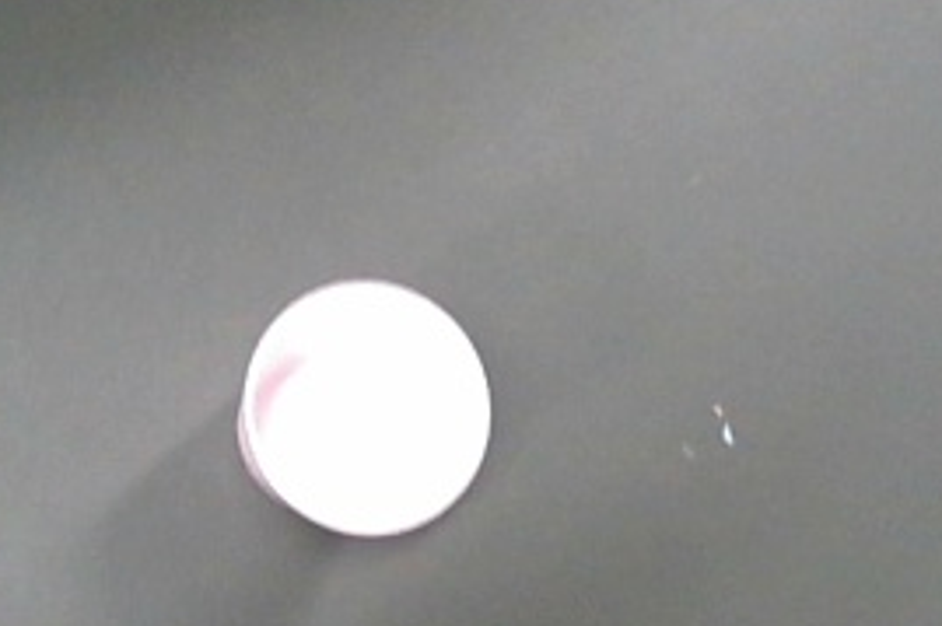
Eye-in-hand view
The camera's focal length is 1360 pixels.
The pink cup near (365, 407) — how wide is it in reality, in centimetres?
Roughly 7.9 centimetres.
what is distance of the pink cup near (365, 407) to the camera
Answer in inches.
Maybe 16.5 inches.
